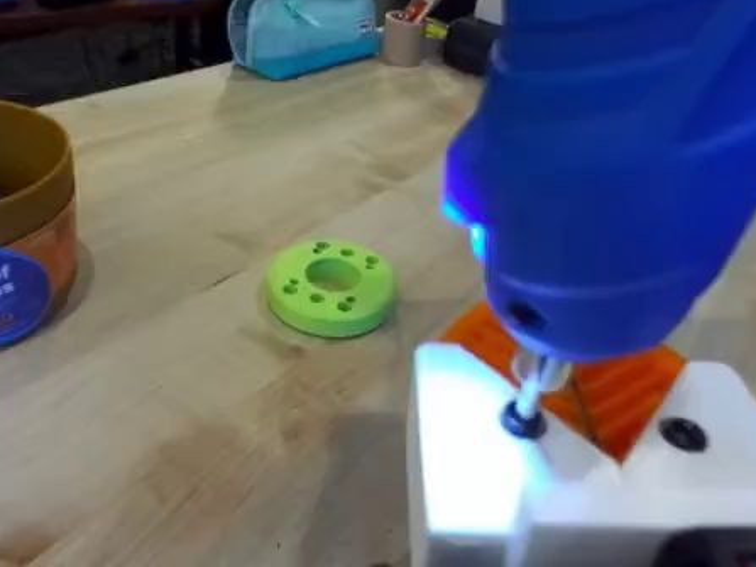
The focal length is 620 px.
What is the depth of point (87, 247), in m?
0.45
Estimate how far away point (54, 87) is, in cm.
243.5
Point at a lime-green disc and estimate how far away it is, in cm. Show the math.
Position in the image: (330, 281)
Opposite edges: (266, 288), (394, 288)
Size in pixels = 394 − 266 = 128 px
Physical size ≈ 8.7 cm
Depth = focal length × physical size ÷ size in pixels = 620 × 8.7 ÷ 128 = 42.1 cm
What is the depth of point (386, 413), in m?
0.37
